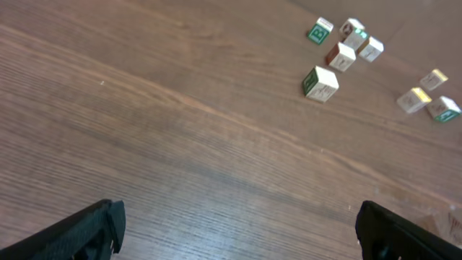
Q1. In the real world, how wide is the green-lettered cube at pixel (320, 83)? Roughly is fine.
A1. 4 centimetres

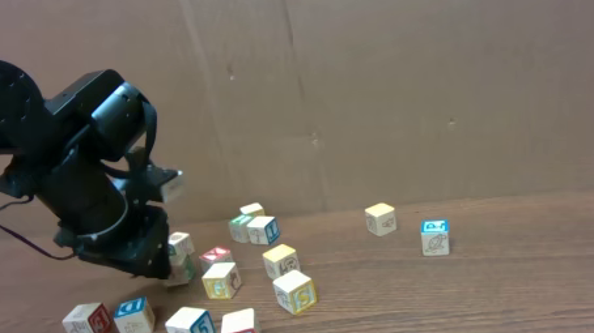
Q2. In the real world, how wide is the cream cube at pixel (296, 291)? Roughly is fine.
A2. 4 centimetres

